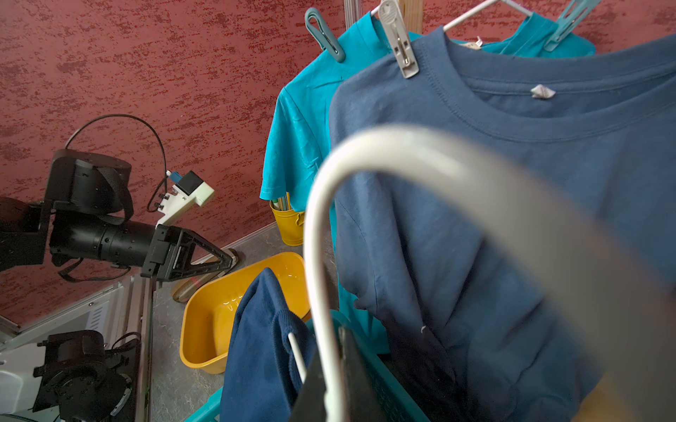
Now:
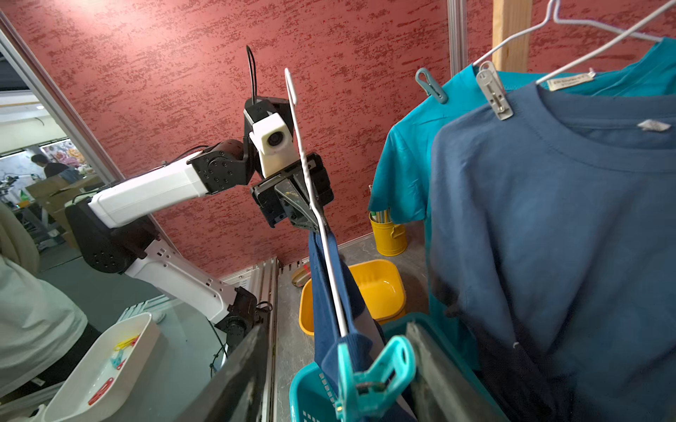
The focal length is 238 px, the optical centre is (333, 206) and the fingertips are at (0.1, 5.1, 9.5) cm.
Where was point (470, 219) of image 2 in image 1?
[376, 202]
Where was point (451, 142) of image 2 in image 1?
[351, 106]
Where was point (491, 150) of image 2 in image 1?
[396, 117]
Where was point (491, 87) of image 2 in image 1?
[395, 28]
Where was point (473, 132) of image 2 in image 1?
[375, 93]
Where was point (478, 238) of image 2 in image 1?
[385, 224]
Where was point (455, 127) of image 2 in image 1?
[355, 86]
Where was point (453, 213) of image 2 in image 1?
[358, 197]
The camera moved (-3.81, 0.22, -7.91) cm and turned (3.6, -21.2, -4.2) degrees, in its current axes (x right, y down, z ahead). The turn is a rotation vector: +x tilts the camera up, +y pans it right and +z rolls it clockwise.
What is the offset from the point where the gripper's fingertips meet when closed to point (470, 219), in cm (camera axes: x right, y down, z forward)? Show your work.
Match in image 1: (376, 202)
Lens distortion: small
With the camera's turn undone = (376, 202) rotated by (-3.6, 21.2, 4.2) degrees = (478, 225)
Parallax in x = 478 - 470 = 8 px, too small to triangulate
Estimated depth ≈ 29.2 cm
Right of the camera = (x - centre x) × depth / focal length = (470 - 333) × 29.2 / 238 = 16.8 cm
Down from the camera = (y - centre y) × depth / focal length = (219 - 206) × 29.2 / 238 = 1.6 cm
From the fingertips = (right, down, depth) - fingertips = (16.8, 1.6, 29.2) - (0.1, 5.1, 9.5) = (16.7, -3.5, 19.7) cm
Between the fingers? no
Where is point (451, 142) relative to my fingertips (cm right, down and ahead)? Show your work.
Match in image 1: (351, 106)
Lens distortion: small
With the camera's turn undone = (351, 106) rotated by (-3.6, 21.2, 4.2) degrees = (453, 119)
Parallax in y = 119 - 142 = -23 px
Pixels from centre = 119 - 206 = -87 px
Depth = (focal length × move down - pixels from centre × move ahead) / parallax = (238 × 0.22 - (-87) × (-7.91)) / (-23) = (52.36 - 688.17) / (-23) = -635.81 / (-23) = 27.6 cm
Right of the camera ≈ 13.7 cm
Down from the camera ≈ -7.0 cm
From the fingertips = (right, down, depth) - fingertips = (13.7, -7.0, 27.6) - (0.1, 5.1, 9.5) = (13.6, -12.1, 18.1) cm
Between the fingers? no
